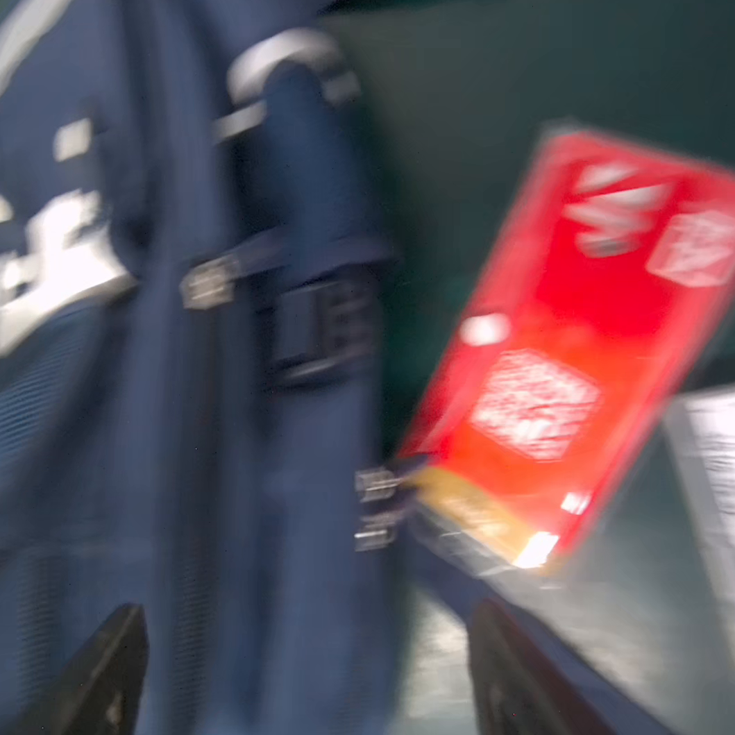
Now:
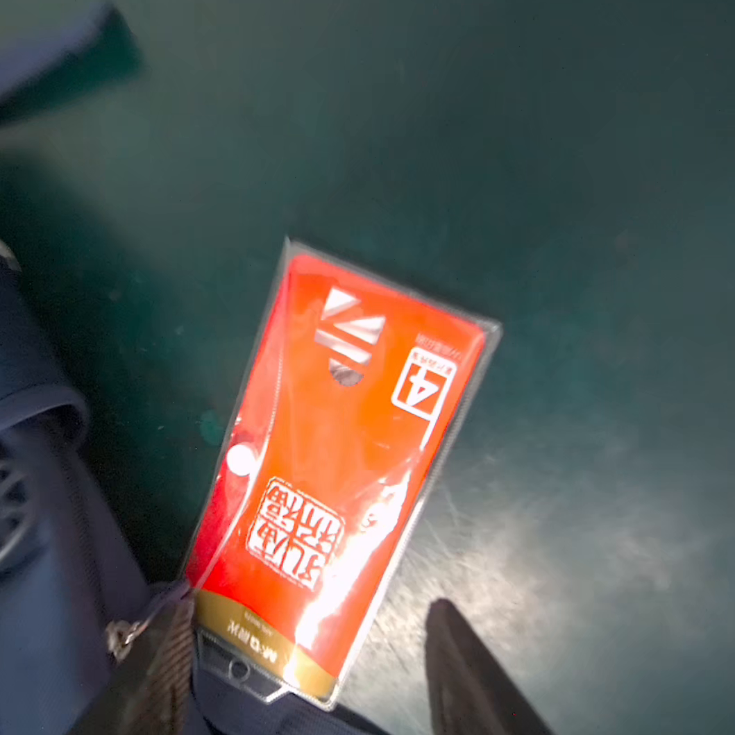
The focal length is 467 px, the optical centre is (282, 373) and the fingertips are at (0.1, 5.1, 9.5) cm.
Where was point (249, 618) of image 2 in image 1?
[467, 492]
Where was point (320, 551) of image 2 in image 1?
[557, 421]
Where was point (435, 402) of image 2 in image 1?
[712, 267]
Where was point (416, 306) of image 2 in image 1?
[695, 174]
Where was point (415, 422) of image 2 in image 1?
[680, 289]
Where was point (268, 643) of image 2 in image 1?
[487, 516]
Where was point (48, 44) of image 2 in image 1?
out of view
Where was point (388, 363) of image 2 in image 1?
[655, 233]
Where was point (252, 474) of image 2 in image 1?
[489, 346]
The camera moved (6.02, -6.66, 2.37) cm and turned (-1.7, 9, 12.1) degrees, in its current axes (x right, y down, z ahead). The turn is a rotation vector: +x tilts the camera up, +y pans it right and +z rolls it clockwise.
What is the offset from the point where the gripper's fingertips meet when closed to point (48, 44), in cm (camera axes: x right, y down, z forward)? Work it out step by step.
Same point in image 1: out of view, so can't triangulate
Depth ≈ 20.1 cm
Right of the camera ≈ -10.1 cm
Down from the camera ≈ -13.2 cm
Offset = (right, down, depth) - fingertips = (-10.1, -13.2, 20.1) - (0.1, 5.1, 9.5) = (-10.2, -18.3, 10.6) cm
Would the fingertips close on that exact spot? no
